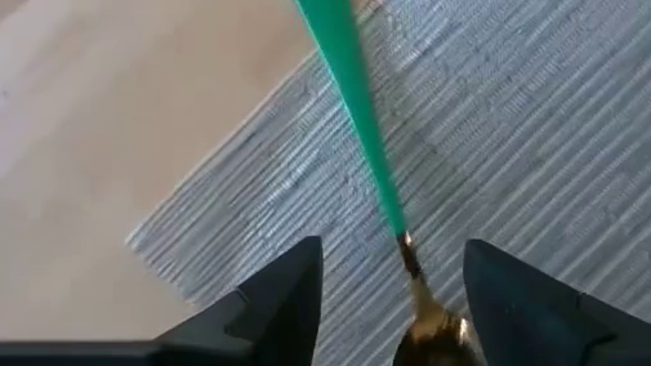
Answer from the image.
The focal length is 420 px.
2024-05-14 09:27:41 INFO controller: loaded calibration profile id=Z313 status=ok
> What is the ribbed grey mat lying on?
The mat is lying on a pale wooden surface.
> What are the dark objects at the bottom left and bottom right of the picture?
Black gripper fingers
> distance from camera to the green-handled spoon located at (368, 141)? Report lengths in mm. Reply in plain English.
The camera is 126 millimeters from the green-handled spoon located at (368, 141).
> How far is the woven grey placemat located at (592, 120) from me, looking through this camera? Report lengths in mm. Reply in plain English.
The woven grey placemat located at (592, 120) sits about 114 millimeters away.
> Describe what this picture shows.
A utensil with a green handle and a shiny gold-coloured end is seen over a ribbed grey mat on a light wooden surface, with two black gripper fingers at the bottom.
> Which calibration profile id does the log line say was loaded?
The log line says calibration profile Z313 was loaded.
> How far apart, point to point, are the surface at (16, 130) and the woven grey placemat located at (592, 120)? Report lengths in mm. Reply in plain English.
184 millimeters
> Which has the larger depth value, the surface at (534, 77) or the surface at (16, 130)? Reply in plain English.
It's the surface at (16, 130).
